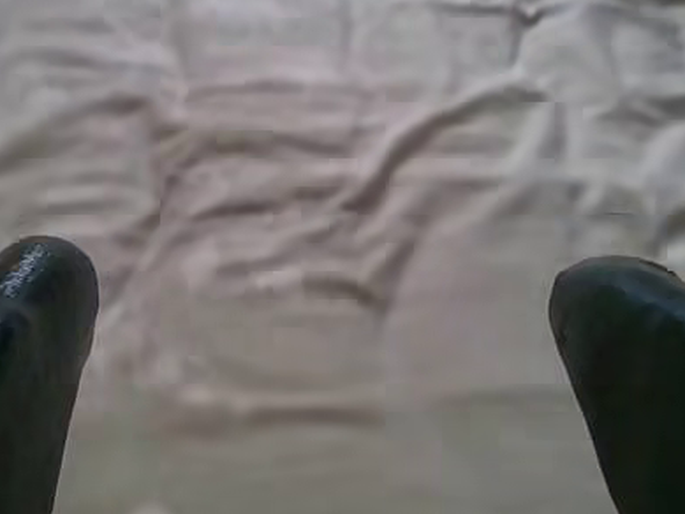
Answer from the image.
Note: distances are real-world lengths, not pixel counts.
1. Based on this photo, what's the distance between point (x=27, y=20) and point (x=87, y=50)?
About 2.6 inches.
2. need distance point (x=388, y=421) to point (x=138, y=210)
About 7.4 inches.
3. How far is it from point (x=483, y=78) over to point (x=309, y=152)?
About 6.7 inches.
4. How far is point (x=87, y=474) from where the picture was taken?
About 11.7 inches.
5. What's the camera's distance to point (x=87, y=50)?
About 20.2 inches.
6. Assess if point (x=388, y=421) is at a larger distance from the camera than point (x=483, y=78). Reply YES or NO.
NO.
